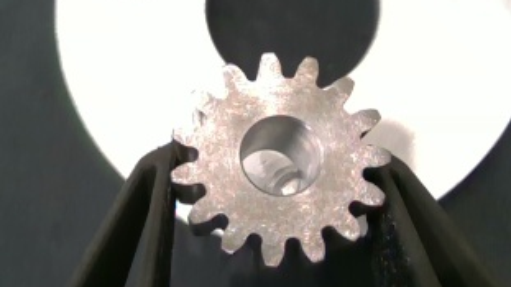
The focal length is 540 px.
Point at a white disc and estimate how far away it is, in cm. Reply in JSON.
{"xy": [441, 74], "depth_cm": 15.2}
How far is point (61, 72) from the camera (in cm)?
16.5
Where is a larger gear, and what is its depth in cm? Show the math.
Pixel: (273, 136)
Endpoints: (222, 243), (346, 78)
Size in the image = √((346 - 222)² + (243 - 78)²) = 206 px
True size ≈ 4.1 cm
Distance from the camera = focal length · true size / size in the image = 540 · 4.1 / 206 = 10.7 cm
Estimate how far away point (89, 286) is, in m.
0.083
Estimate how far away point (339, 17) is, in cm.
15.8
